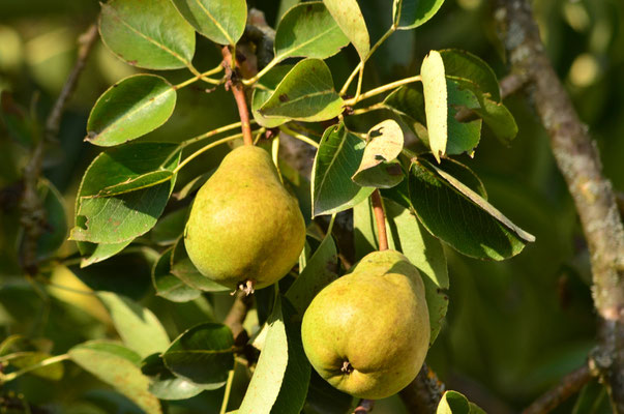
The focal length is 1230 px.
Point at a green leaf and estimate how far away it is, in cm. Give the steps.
Pixel: (421, 259)
Endpoints: (390, 200), (441, 327)
Size in the image = sqrt((441 - 390)^2 + (327 - 200)^2) = 137 px
Actual size ≈ 7.3 cm
Depth = focal length * actual size / size in the image = 1230 * 7.3 / 137 = 65.5 cm
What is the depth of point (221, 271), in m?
0.597
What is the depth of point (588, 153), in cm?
85.6
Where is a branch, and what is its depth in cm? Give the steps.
Pixel: (36, 158)
Endpoints: (22, 266), (90, 26)
Size in the image = sqrt((90 - 22)^2 + (266 - 26)^2) = 249 px
Actual size ≈ 17.1 cm
Depth = focal length * actual size / size in the image = 1230 * 17.1 / 249 = 84.5 cm
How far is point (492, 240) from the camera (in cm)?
62.4
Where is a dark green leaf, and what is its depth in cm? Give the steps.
Pixel: (462, 216)
Endpoints: (409, 178), (516, 254)
Size in the image = sqrt((516 - 409)^2 + (254 - 178)^2) = 131 px
Actual size ≈ 6.7 cm
Depth = focal length * actual size / size in the image = 1230 * 6.7 / 131 = 62.9 cm
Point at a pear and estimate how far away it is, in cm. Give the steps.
Pixel: (369, 327)
Endpoints: (344, 391), (399, 253)
Size in the image = sqrt((399 - 344)^2 + (391 - 253)^2) = 149 px
Actual size ≈ 7.1 cm
Depth = focal length * actual size / size in the image = 1230 * 7.1 / 149 = 58.6 cm
